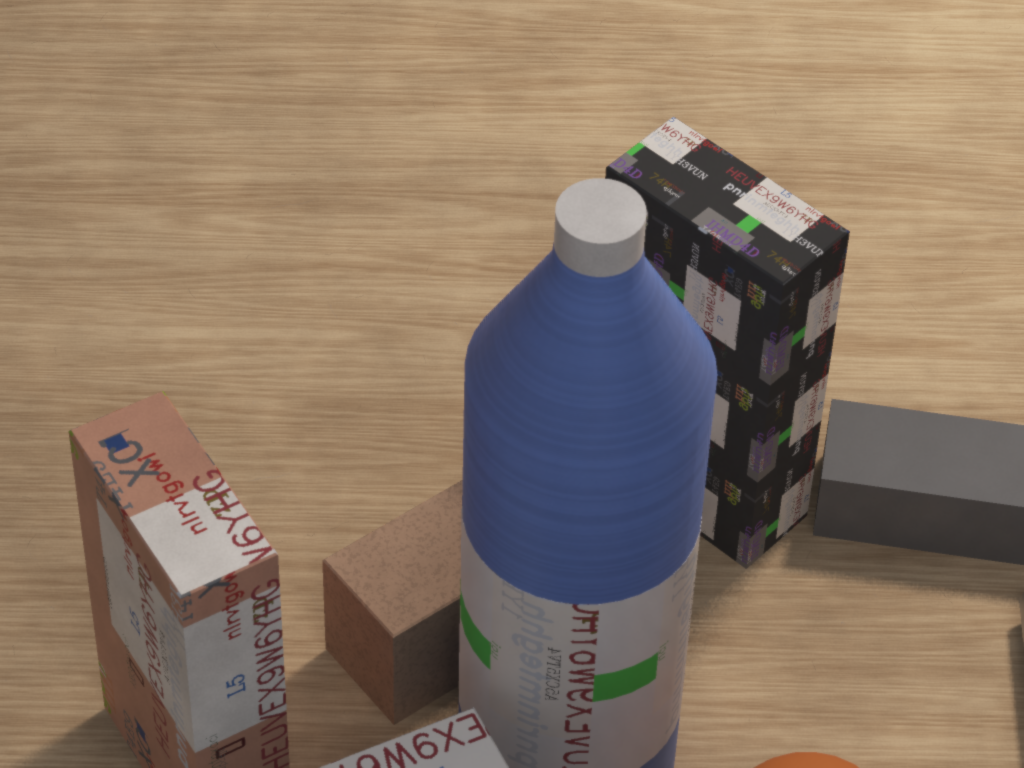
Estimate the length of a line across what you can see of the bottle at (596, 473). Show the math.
Real size: about 8.6 cm
Opposite edges: (463, 471), (705, 475)
Size in pixels = sqrt((705 - 463)^2 + (475 - 471)^2) = 242 px
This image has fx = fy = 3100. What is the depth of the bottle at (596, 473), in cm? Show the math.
Depth = focal length * real size / size in pixels = 3100 * 8.6 / 242 = 110.2 cm
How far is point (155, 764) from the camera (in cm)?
122.0
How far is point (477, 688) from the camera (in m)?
1.182
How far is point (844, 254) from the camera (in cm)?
121.2
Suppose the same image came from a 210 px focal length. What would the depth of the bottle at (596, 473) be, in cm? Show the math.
Depth = focal length * real size / size in pixels = 210 * 8.6 / 242 = 7.5 cm
